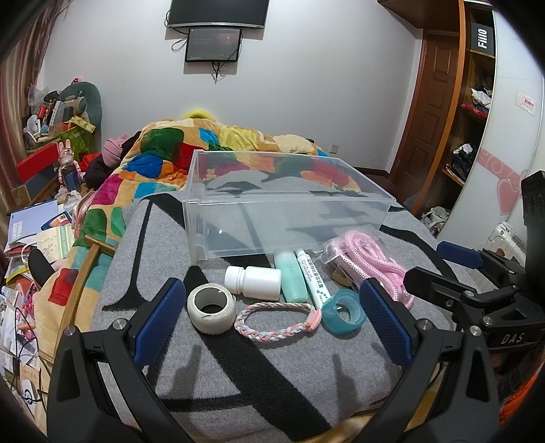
Estimate how far from the lens pixel (x=390, y=170) is.
227.5 cm
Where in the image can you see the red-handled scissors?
no red-handled scissors in this image
Is there a white tube in this image?
yes
Give the pixel coordinates of the colourful quilt.
(x=160, y=157)
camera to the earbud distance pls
not in frame
At which pixel can you see a mint tube, and how far away, in centimeters?
(x=289, y=277), 19.8 cm
